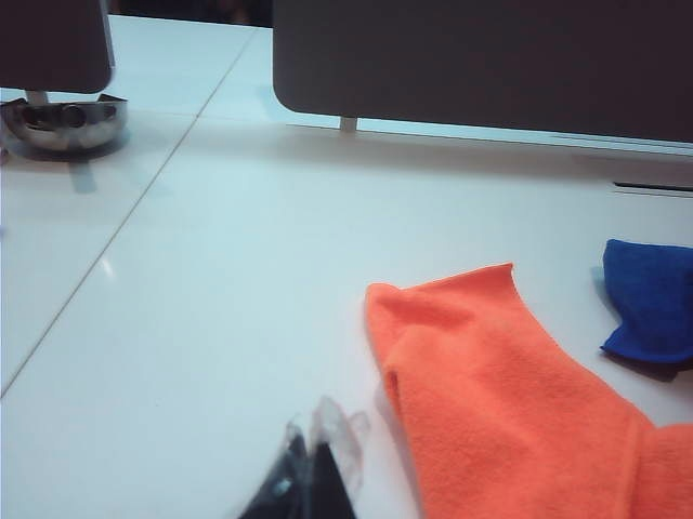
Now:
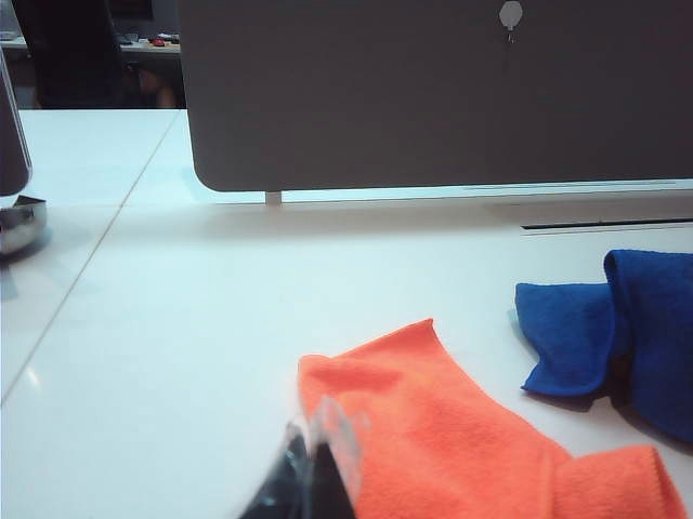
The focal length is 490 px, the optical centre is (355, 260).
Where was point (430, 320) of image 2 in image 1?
[509, 265]
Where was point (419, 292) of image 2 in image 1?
[495, 237]
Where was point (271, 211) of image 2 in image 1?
[344, 138]
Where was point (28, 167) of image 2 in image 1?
[112, 65]
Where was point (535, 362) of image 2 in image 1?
[617, 324]
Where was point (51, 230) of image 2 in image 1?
[130, 132]
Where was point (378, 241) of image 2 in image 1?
[454, 180]
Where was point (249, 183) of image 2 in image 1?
[326, 105]
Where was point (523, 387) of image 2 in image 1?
[602, 347]
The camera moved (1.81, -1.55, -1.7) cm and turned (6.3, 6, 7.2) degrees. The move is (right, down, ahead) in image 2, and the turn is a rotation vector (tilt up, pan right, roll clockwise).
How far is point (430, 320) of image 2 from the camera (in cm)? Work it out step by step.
Match in image 1: (509, 265)
Lens distortion: small
With the camera's turn undone = (509, 265) rotated by (-6.3, -6, -7.2) degrees = (458, 302)
Disparity in x = 458 − 430 = 28 px
Pixels from centre = 458 − 355 = 103 px
Depth = (focal length × move right − pixels from centre × move ahead) / disparity = (490 × 1.81 − 103 × (-1.7)) / 28 = (886.9 − (-175.1)) / 28 = 1062 / 28 = 37.9 cm
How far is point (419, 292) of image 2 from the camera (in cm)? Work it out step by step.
Match in image 1: (495, 237)
Lens distortion: small
With the camera's turn undone = (495, 237) rotated by (-6.3, -6, -7.2) degrees = (440, 277)
Disparity in x = 440 − 419 = 21 px
Pixels from centre = 440 − 355 = 85 px
Depth = (focal length × move right − pixels from centre × move ahead) / disparity = (490 × 1.81 − 85 × (-1.7)) / 21 = (886.9 − (-144.5)) / 21 = 1031.4 / 21 = 49.1 cm
